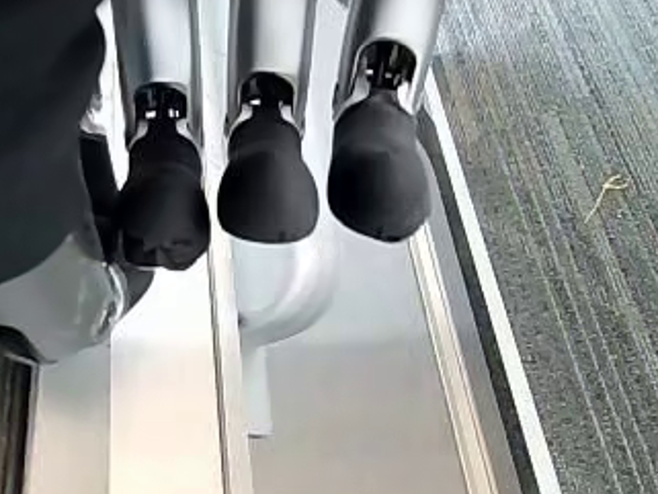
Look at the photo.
pixel (560,39) depth (from camera):
72.8 cm.
pixel (158,203) range from camera:
11.0 cm.
depth of pixel (566,419):
62.2 cm.
depth at pixel (17,349):
9.4 cm.
